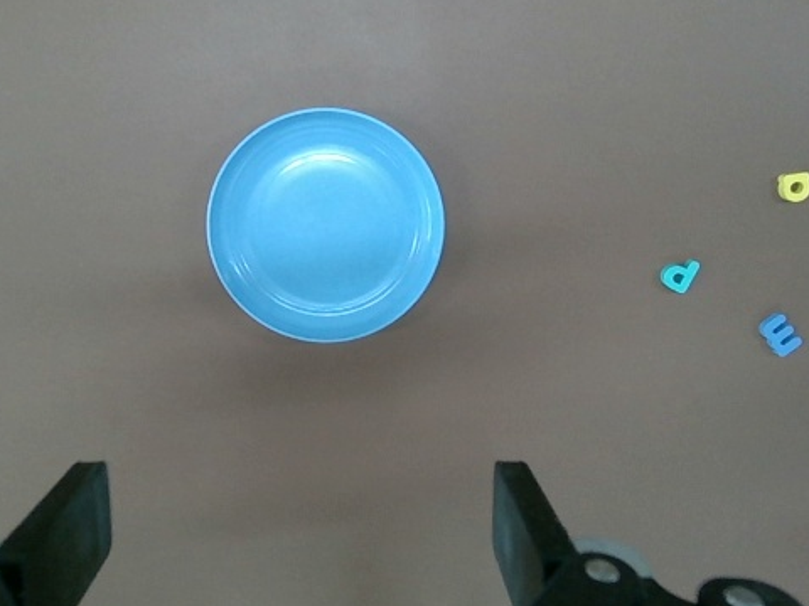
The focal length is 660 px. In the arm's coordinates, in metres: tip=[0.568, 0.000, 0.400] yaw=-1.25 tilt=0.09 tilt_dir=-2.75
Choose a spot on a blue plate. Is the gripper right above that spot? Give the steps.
Blue plate: at (326, 206)
Where the gripper would land: (328, 217)
Error right in the image ≈ -0.002 m
Error up in the image ≈ 0.010 m
Image right, in the arm's axes = (cos(yaw), sin(yaw)) = (cos(-1.25), sin(-1.25)) = (0.315, -0.949)
Image up, in the arm's axes = (-sin(yaw), cos(yaw)) = (0.949, 0.315)
Move = error right * image right + error up * image up = -0.002 * (0.315, -0.949) + 0.010 * (0.949, 0.315) = (0.009, 0.005) m
New position = tip + move = (0.568, 0.000) + (0.009, 0.005) = (0.577, 0.005) m
Distance to move = sqrt(0.009^2 + 0.005^2) = 0.010 m
Lined up (within 0.02 m)? 0.010 < 0.02, so yes
